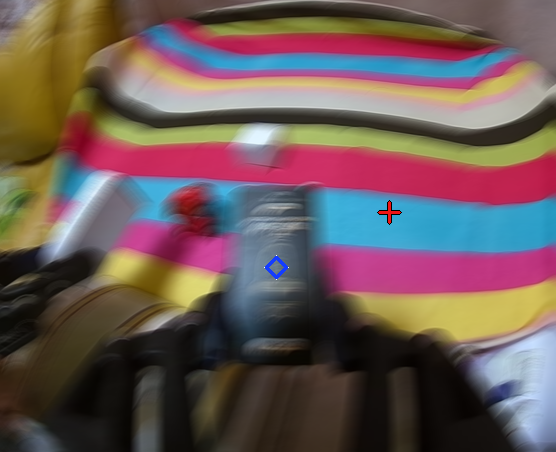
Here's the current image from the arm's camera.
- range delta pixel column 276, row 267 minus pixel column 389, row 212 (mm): -122
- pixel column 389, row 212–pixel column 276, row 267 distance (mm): 168
